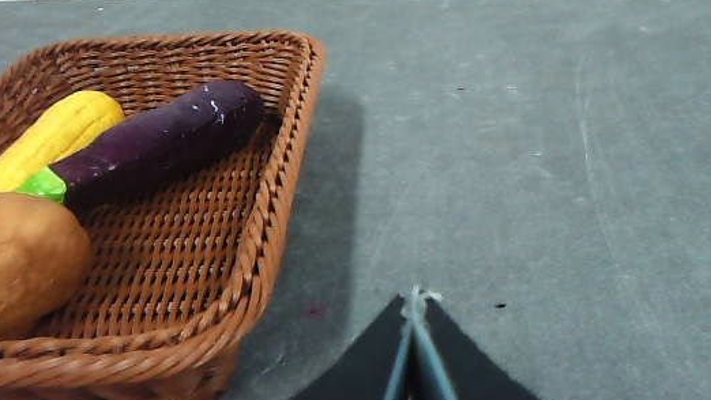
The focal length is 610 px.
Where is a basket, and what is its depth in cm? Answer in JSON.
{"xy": [143, 344], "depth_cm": 19.5}
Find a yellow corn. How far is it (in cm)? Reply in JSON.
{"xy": [71, 123], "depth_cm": 33.5}
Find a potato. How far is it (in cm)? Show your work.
Position in the image: (32, 242)
Opposite edges: (31, 330), (33, 197)
Size in pixels = sqrt((33 - 31)**2 + (330 - 197)**2) = 133 px
Physical size ~ 5.4 cm
Distance = focal length * physical size / size in pixels = 610 * 5.4 / 133 = 24.8 cm
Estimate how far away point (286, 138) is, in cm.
30.1
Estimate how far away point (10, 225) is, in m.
0.240
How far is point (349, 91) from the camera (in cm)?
49.0
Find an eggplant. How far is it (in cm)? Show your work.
Position in the image: (165, 143)
Opposite edges: (128, 117), (158, 186)
Size in pixels = sqrt((158 - 128)**2 + (186 - 117)**2) = 75 px
Physical size ~ 3.9 cm
Distance = focal length * physical size / size in pixels = 610 * 3.9 / 75 = 31.7 cm
